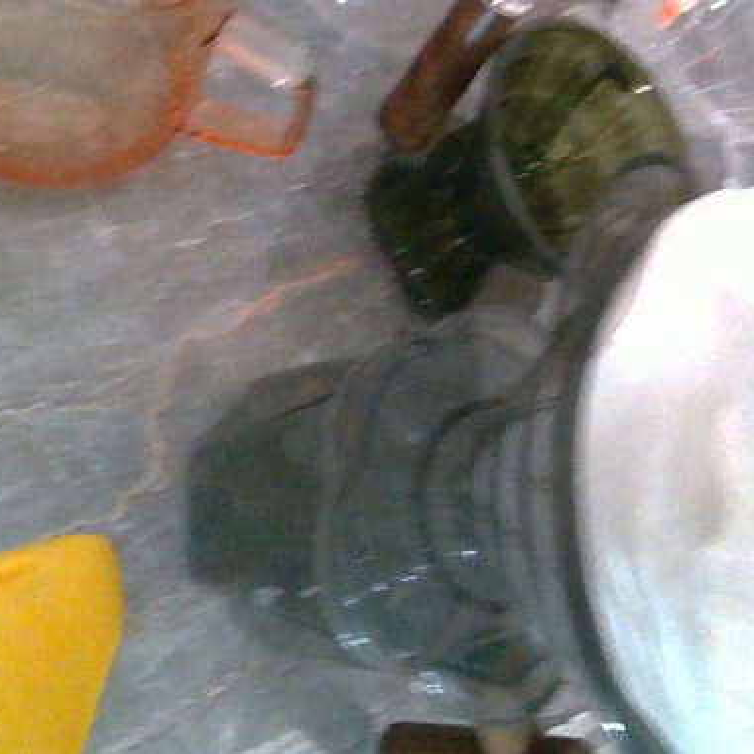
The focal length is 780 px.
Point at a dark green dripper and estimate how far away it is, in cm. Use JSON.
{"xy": [502, 193], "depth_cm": 23.9}
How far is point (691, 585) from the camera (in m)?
0.103
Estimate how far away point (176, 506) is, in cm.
23.8
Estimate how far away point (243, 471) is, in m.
0.211
